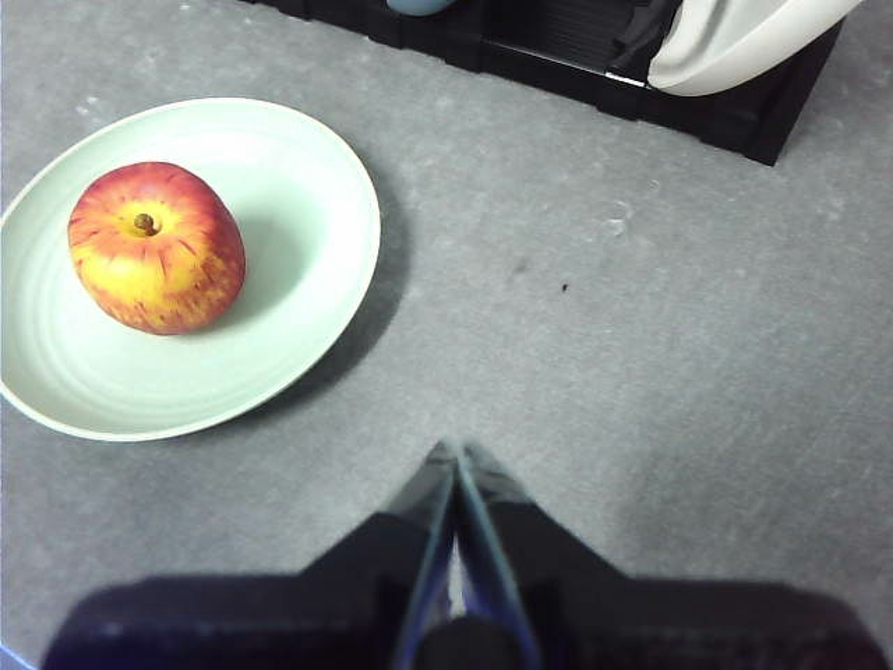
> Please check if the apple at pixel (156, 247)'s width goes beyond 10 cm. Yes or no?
no
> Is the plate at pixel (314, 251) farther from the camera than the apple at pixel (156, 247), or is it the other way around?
the plate
